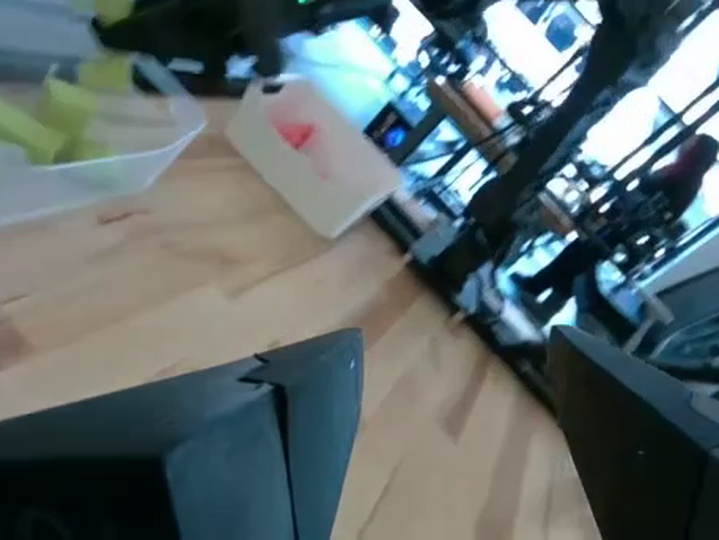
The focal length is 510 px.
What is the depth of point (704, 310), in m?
2.776
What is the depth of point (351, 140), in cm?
66.9
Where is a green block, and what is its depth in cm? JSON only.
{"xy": [68, 101], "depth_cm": 38.9}
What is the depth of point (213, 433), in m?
0.049
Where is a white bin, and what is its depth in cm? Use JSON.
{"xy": [328, 183], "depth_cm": 56.0}
